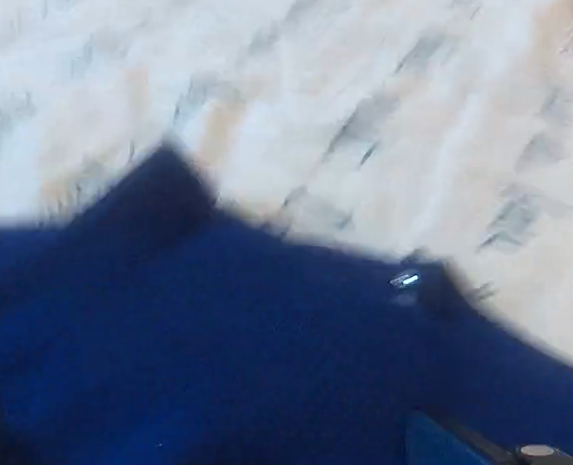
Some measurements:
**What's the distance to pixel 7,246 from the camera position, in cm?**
18.0 cm

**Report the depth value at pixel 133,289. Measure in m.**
0.174 m

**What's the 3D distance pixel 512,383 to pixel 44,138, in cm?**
19.7 cm

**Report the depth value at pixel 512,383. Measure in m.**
0.166 m

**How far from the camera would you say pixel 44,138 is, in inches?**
9.4 in

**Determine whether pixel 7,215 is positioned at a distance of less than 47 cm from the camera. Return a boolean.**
True

